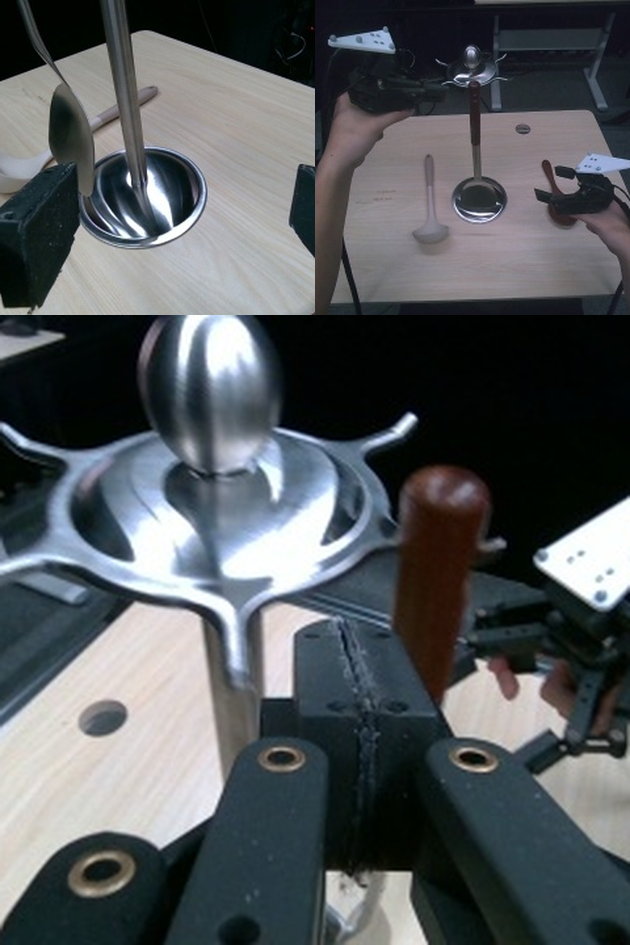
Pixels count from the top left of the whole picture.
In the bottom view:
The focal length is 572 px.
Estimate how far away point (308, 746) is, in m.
0.071
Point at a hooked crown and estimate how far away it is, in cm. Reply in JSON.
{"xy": [213, 513], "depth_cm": 12.9}
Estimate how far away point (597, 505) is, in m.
1.339
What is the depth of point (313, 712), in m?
0.077
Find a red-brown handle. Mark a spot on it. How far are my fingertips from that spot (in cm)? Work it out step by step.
Where the fingertips would meet: at (340, 668), depth ≈ 11.4 cm
Red-brown handle: at (436, 563), depth ≈ 13.6 cm
Forward = object depth - fingertip depth = 13.6 - 11.4 = 2.2 cm
Right of the fingertips ≈ 2.5 cm
Down from the fingertips ≈ -2.4 cm
Straight-line distance = √(forward² + right² + down²) = √(2.2² + 2.5² + (-2.4)²) = 4.1 cm
